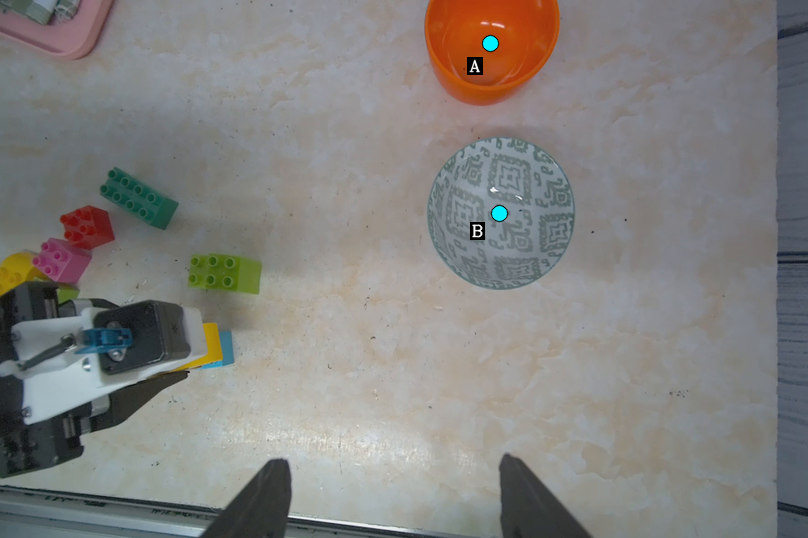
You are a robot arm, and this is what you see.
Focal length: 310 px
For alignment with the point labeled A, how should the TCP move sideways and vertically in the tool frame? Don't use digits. Eight centimetres to the right and fifteen centimetres up
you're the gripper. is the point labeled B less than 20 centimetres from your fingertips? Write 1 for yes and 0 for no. 0
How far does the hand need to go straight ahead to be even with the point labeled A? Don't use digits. Twenty-nine centimetres
